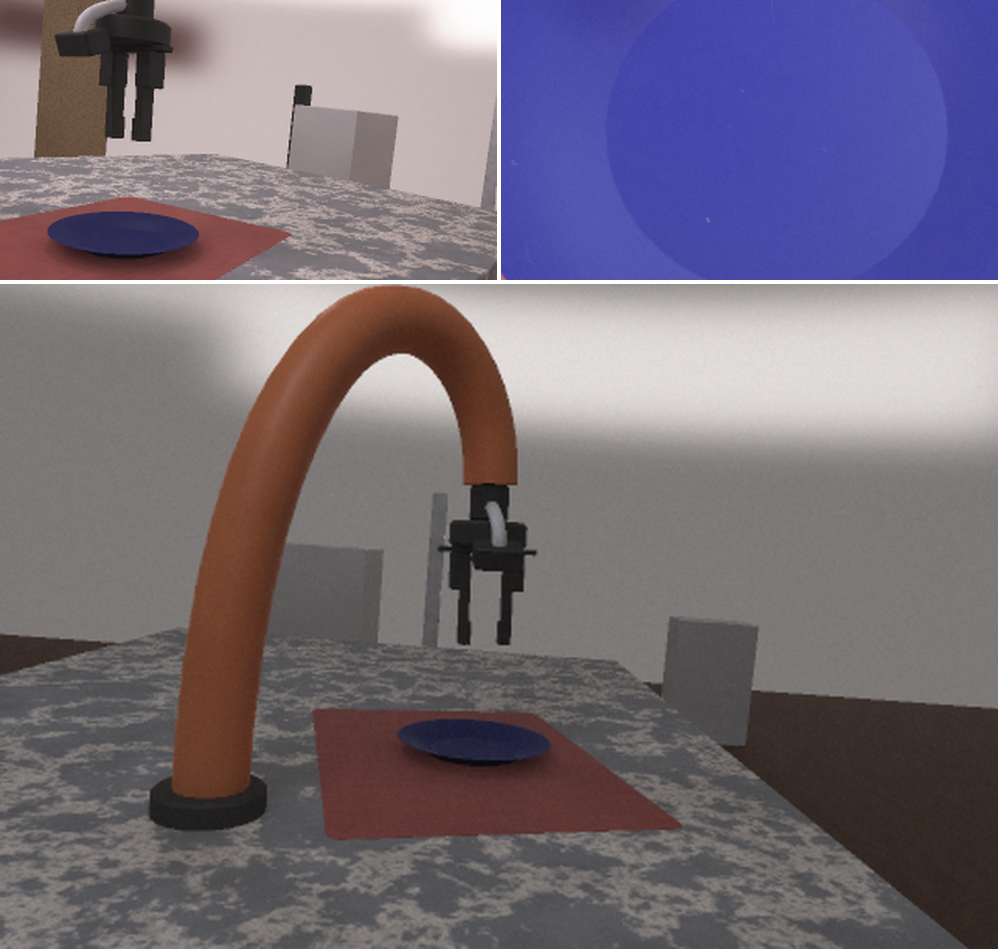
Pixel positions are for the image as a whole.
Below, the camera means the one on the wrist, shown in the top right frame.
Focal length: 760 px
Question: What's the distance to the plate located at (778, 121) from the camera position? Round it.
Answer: Around 22 cm.

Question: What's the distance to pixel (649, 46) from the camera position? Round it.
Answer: Around 21 cm.

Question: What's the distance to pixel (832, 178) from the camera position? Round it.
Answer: Around 22 cm.

